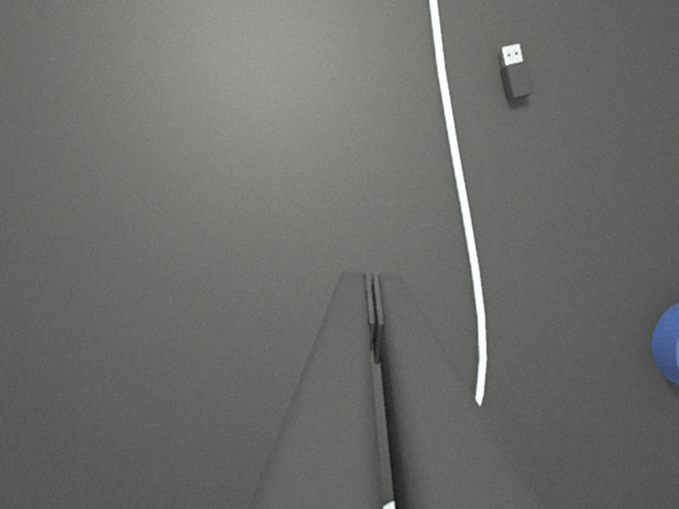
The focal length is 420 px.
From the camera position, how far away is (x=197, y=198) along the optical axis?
0.856ft

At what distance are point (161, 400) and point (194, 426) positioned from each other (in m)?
0.026

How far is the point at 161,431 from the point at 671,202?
0.379 meters

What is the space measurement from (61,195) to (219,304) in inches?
4.42

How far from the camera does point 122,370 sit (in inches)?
10.22

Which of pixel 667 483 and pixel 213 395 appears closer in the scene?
pixel 213 395

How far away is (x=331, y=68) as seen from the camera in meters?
0.268

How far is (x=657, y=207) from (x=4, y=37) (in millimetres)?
432

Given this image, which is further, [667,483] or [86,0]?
[667,483]

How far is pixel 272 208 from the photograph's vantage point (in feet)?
0.876

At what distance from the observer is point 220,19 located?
0.258 m

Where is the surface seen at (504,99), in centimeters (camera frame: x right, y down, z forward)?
(11.0, -10.4, 28.4)

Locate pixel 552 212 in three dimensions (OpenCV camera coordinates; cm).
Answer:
(14.6, -2.9, 29.1)

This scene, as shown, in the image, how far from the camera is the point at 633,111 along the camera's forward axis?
0.296 m

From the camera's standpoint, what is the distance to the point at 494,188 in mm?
285

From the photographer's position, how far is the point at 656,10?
0.295 meters
